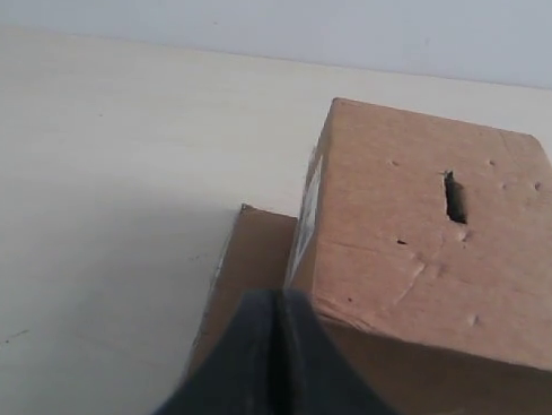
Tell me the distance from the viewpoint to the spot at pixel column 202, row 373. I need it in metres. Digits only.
0.083
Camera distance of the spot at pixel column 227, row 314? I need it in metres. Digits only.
0.343
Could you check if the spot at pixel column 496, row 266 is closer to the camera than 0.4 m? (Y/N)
Y
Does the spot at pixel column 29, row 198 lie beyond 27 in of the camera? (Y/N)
N
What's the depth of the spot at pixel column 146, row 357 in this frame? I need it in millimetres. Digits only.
316
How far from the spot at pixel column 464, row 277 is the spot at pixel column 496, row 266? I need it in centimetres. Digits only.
2.0
